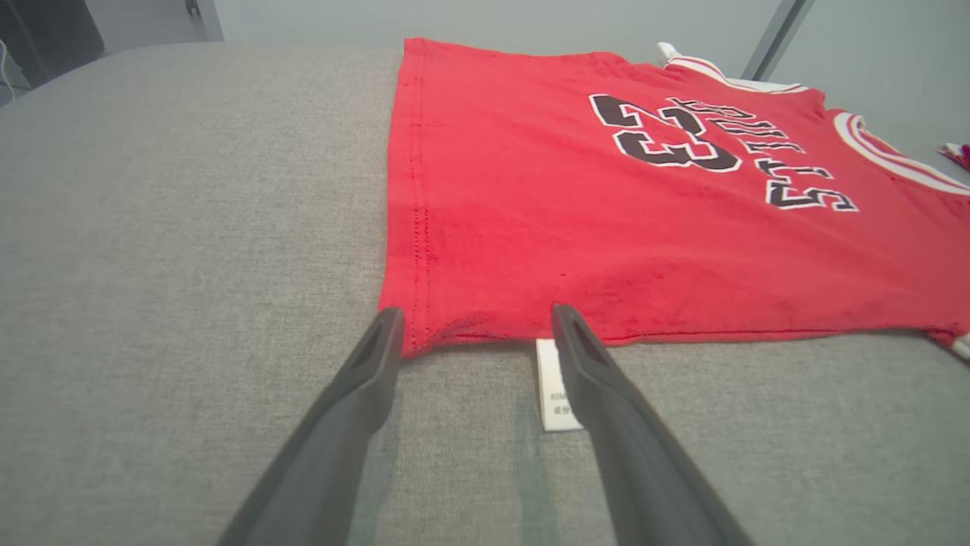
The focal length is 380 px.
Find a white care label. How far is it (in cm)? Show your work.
Pixel: (561, 422)
Endpoints: (536, 346), (564, 431)
Span in pixels = √((564 - 536)² + (431 - 346)²) = 89 px
Real span ≈ 3.1 cm
Depth = focal length · real span / span in pixels = 380 · 3.1 / 89 = 13.2 cm
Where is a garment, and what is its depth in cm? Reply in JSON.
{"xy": [664, 198], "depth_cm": 21.1}
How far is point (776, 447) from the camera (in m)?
0.137
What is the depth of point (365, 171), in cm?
20.2
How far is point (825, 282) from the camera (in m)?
0.180
